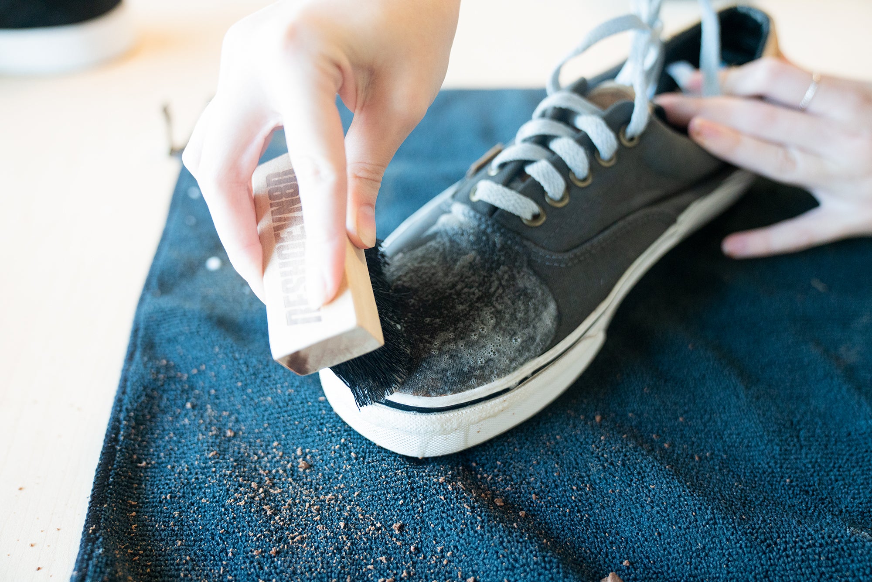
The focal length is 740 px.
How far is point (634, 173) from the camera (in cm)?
34.5
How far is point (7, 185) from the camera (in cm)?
43.8
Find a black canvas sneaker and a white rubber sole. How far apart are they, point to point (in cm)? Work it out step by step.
Black canvas sneaker: pixel (551, 239), depth ≈ 32.0 cm
White rubber sole: pixel (525, 379), depth ≈ 30.4 cm
Difference in the image plane ≈ 6.1 cm
Depth difference = 32.0 - 30.4 = 1.6 cm
Straight-line distance = √(difference in the image plane² + depth difference²) = √(6.1² + 1.6²) = 6.3 cm
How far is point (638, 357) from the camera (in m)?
0.343
